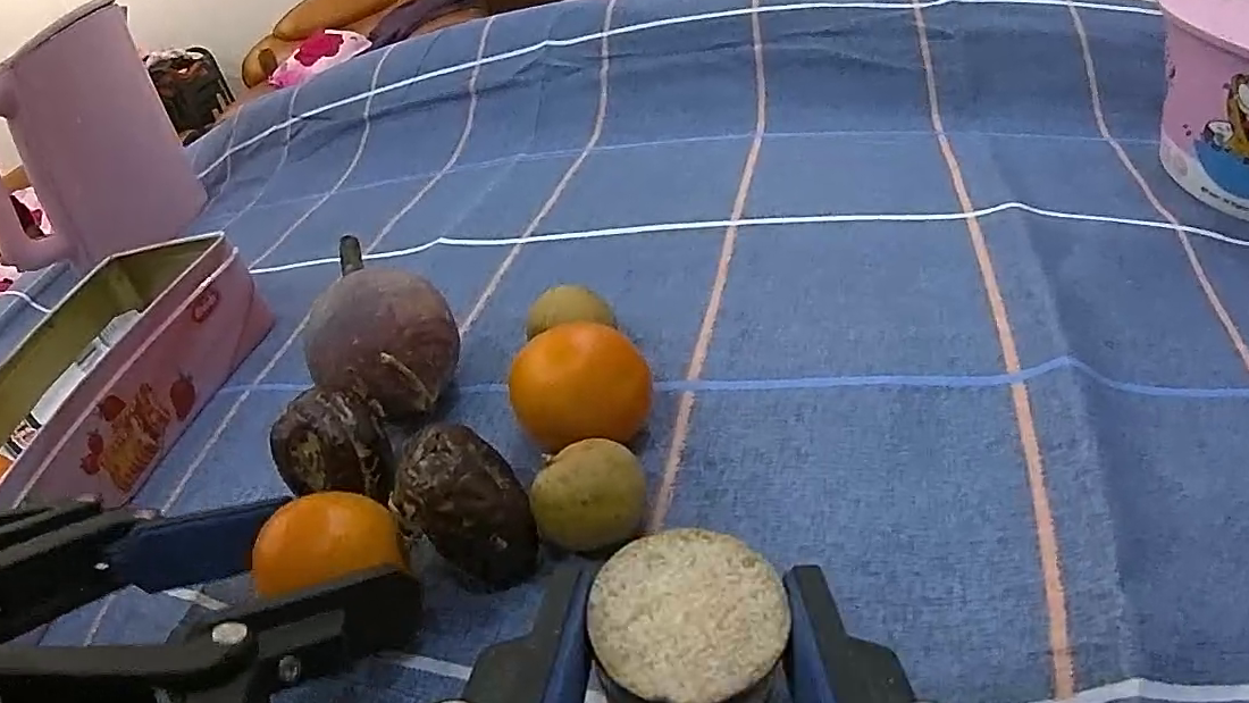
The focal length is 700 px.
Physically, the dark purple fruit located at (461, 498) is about 3.8 centimeters in length.
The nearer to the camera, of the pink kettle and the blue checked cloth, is the blue checked cloth.
